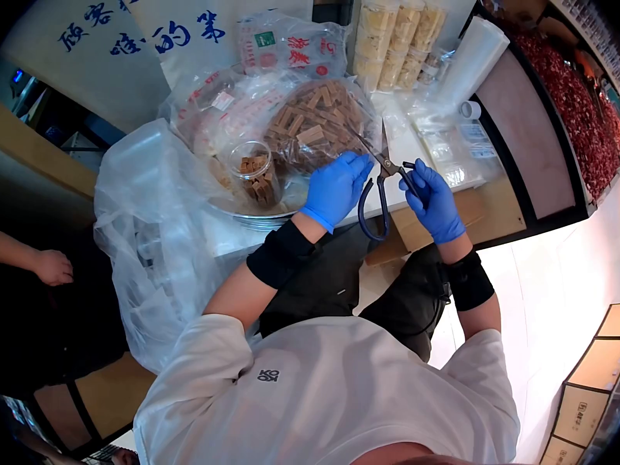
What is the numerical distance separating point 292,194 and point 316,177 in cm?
16.7

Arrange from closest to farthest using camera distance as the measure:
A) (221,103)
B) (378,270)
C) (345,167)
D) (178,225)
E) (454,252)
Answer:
1. (345,167)
2. (454,252)
3. (178,225)
4. (221,103)
5. (378,270)

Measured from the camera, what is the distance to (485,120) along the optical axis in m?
0.500

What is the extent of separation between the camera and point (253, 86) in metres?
0.531

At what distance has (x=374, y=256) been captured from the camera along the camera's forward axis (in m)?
1.017

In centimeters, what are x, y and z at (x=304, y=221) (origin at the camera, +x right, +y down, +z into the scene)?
(-0.8, -1.6, 35.2)

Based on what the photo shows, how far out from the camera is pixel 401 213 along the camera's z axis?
0.598 m

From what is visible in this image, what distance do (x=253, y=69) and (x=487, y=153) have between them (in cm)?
69.0

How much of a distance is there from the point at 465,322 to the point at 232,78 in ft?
2.575

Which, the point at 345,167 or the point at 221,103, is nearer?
the point at 345,167

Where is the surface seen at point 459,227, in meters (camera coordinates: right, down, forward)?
(0.246, -0.007, 0.336)

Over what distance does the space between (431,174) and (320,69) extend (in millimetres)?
405

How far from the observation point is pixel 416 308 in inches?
20.07

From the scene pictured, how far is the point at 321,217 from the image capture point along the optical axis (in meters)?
0.342

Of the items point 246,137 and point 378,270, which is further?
point 378,270

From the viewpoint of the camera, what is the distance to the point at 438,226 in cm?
35.5

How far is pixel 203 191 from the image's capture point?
1.315 ft

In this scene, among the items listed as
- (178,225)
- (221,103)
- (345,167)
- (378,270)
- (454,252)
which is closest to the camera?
(345,167)

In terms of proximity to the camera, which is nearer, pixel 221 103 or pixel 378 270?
pixel 221 103

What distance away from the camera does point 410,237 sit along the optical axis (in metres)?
0.579

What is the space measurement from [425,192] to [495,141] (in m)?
0.428

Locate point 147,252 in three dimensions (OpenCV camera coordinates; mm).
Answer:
(-401, 50, 488)

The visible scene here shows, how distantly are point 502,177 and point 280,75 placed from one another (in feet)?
2.238
